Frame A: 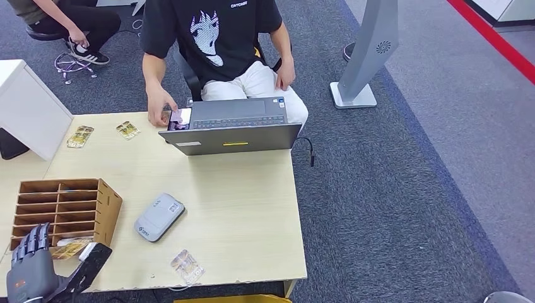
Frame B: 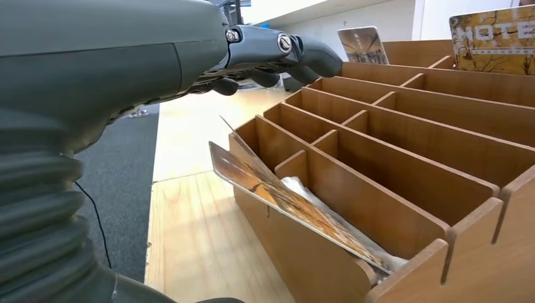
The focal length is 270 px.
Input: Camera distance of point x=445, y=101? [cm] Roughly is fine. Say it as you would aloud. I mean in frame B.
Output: Fourteen centimetres
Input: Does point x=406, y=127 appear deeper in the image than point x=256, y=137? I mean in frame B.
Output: No
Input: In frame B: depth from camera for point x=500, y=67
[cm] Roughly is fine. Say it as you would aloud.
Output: Fourteen centimetres
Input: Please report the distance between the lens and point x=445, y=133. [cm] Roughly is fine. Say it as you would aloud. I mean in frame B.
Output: Twelve centimetres
